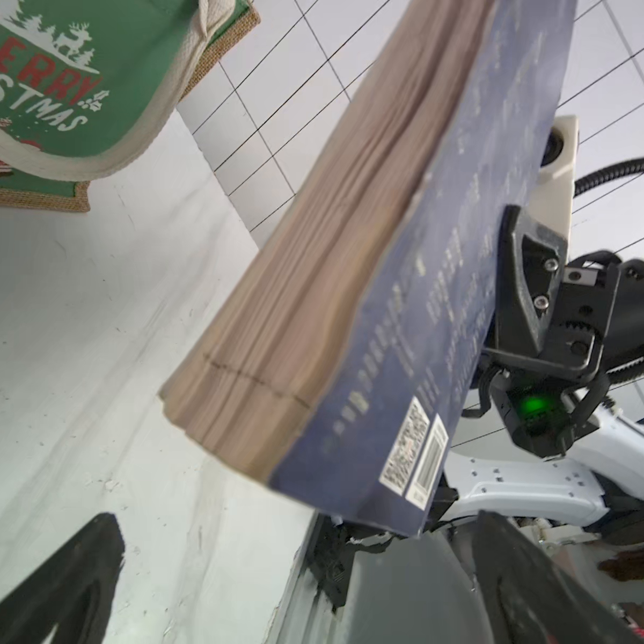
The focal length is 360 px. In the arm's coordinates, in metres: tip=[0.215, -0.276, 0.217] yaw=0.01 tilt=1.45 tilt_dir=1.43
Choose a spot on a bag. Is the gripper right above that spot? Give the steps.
Bag: pixel (87, 88)
Where the gripper would land: (290, 528)
Offset right in the image: about -0.132 m
Offset up in the image: about 0.212 m
Image right, in the arm's axes = (cos(yaw), sin(yaw)) = (cos(0.01), sin(0.01)) = (1.000, 0.010)
Image up, in the arm's axes = (-sin(yaw), cos(yaw)) = (-0.010, 1.000)
Move = offset right * image right + offset up * image up = -0.132 * (1.000, 0.010) + 0.212 * (-0.010, 1.000) = (-0.134, 0.211) m
Goal = tip + move = (0.215, -0.276) + (-0.134, 0.211) = (0.081, -0.065) m
Distance to move = sqrt((-0.134)^2 + 0.211^2) = 0.250 m
Lined up (within 0.02 m)? 0.250 >= 0.02, so no
